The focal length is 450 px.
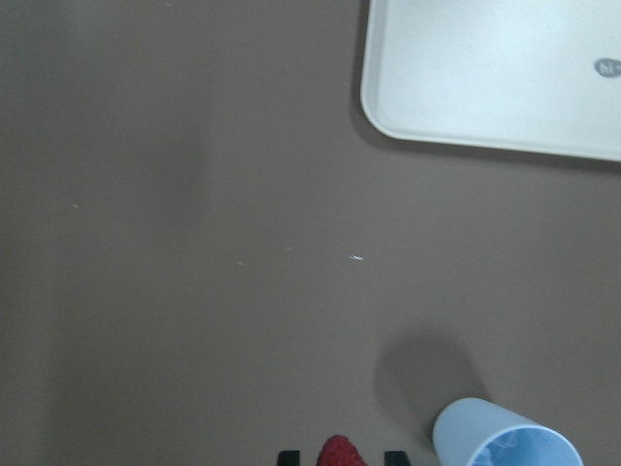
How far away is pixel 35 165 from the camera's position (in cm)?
32.7

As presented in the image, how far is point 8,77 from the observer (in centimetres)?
32.8

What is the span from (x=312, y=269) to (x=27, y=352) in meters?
0.21

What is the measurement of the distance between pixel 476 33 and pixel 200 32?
0.21m

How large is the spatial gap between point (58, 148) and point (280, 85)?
169 mm

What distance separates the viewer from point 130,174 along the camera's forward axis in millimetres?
332

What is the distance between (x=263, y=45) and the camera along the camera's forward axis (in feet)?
1.12

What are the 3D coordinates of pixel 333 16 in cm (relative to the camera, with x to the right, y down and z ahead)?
(1.7, -16.8, 34.7)

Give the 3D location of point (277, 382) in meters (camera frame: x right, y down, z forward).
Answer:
(-0.025, 0.109, 0.335)

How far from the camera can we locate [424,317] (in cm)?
34.5

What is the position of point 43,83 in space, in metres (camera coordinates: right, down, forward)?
(-0.197, -0.111, 0.330)

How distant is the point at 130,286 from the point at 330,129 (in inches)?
7.43

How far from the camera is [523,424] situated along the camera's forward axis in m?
0.26

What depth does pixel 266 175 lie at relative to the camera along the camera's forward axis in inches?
13.38

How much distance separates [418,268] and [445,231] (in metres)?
0.04

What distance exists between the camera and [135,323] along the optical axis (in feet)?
1.08

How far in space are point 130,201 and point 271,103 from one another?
0.13 m

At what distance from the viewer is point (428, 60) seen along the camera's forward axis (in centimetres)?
35.0
